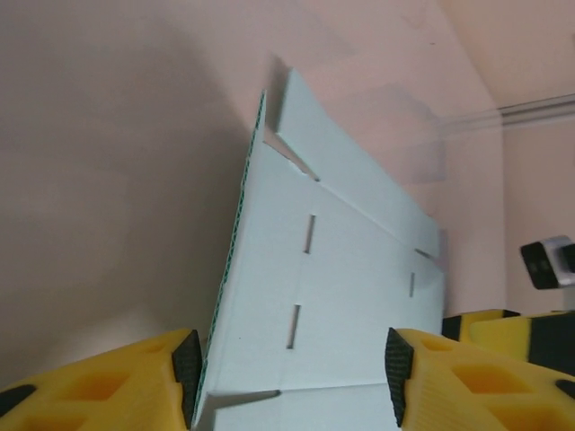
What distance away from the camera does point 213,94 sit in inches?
5.24

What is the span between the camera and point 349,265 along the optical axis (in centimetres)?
20.2

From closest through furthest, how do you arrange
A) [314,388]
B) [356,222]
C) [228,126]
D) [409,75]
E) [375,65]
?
[228,126], [314,388], [356,222], [375,65], [409,75]

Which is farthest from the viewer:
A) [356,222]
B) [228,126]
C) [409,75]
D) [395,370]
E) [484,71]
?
[484,71]

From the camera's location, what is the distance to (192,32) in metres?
0.127

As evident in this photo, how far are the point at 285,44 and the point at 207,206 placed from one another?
92mm

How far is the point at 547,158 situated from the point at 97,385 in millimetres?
843

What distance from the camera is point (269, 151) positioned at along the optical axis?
0.152 meters

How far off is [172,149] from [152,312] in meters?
0.054

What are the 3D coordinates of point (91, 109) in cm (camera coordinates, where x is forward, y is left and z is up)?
(9.9, 5.6, 3.0)

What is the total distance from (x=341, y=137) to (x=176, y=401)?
0.535ft

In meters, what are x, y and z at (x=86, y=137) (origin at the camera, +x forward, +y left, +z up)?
(0.098, 0.056, 0.022)

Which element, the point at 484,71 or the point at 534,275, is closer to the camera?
the point at 534,275

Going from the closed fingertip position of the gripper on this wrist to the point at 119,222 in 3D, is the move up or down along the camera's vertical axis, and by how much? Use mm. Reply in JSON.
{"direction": "up", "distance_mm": 33}

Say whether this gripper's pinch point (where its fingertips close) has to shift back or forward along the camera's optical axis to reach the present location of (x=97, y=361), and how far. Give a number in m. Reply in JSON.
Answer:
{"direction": "back", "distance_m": 0.021}

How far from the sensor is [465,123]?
451 mm

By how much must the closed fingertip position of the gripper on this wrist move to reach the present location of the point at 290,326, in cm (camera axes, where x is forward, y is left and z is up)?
(6.5, 0.0, -1.5)

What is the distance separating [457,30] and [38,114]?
49.7 cm

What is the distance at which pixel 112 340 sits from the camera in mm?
101

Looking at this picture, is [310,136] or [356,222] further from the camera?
[356,222]

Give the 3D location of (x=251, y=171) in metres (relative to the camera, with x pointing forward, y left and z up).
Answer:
(0.143, 0.015, 0.018)

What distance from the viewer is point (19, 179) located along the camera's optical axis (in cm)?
8.6

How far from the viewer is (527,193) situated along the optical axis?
0.707 meters

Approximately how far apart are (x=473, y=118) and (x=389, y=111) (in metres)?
0.300

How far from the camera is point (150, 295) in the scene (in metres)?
0.111

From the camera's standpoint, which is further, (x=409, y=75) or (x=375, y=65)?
(x=409, y=75)

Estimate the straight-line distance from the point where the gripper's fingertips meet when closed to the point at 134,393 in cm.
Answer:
4.3
